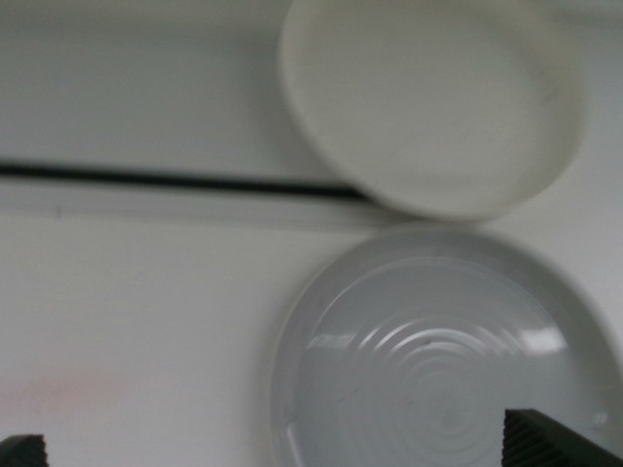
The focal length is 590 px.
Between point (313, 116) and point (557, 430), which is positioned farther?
point (313, 116)

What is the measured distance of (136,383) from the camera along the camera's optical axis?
0.956 ft

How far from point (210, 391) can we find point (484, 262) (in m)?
0.16

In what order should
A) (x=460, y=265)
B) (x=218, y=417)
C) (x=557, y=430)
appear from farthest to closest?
(x=460, y=265)
(x=218, y=417)
(x=557, y=430)

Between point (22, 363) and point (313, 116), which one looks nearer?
point (22, 363)

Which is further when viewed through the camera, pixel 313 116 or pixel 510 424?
pixel 313 116

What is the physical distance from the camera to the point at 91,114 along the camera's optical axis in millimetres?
343

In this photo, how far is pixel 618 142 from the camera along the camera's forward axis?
358 mm

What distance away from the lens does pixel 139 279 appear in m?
0.31

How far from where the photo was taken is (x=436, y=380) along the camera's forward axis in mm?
299

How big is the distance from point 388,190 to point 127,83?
0.17 metres

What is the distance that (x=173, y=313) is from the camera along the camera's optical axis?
0.993 ft

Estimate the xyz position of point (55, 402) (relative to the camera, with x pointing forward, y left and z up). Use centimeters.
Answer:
(28.7, 12.5, -8.3)

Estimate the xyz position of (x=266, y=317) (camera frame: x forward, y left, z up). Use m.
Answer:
(0.307, 0.023, -0.044)

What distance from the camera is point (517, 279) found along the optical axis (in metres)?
0.32

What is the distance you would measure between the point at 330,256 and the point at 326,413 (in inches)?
3.29

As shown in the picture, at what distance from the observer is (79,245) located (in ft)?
1.03

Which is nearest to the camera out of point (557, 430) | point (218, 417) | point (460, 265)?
point (557, 430)

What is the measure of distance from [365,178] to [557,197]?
0.12 metres

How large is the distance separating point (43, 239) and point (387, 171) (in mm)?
193

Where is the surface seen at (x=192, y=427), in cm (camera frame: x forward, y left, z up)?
(28.7, 5.8, -9.5)

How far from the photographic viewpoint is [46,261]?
312 mm

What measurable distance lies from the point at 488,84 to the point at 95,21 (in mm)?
245
